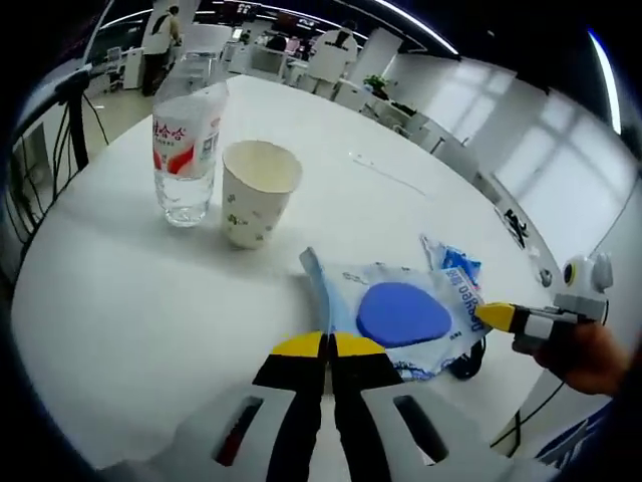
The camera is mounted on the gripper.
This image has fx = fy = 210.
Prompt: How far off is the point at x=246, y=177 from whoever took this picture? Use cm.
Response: 17.9 centimeters.

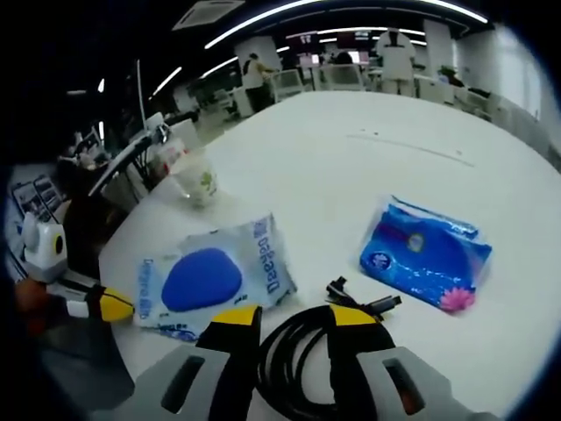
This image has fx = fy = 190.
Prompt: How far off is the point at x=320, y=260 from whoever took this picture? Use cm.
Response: 18.1 centimeters.

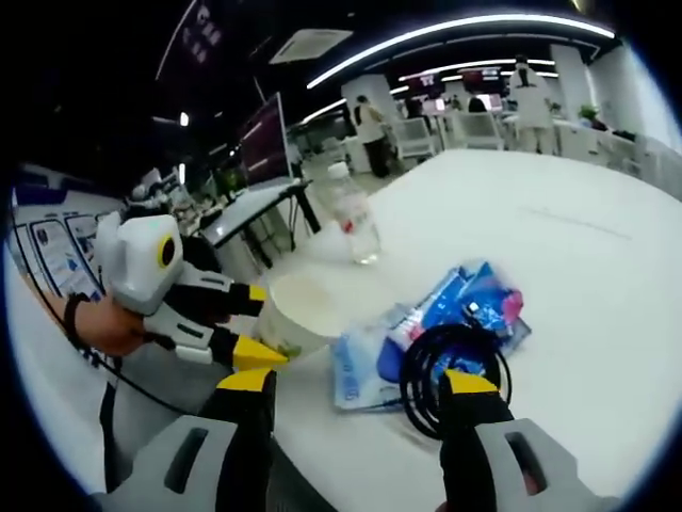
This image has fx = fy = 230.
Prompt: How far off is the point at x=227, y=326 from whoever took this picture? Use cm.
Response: 39.2 centimeters.

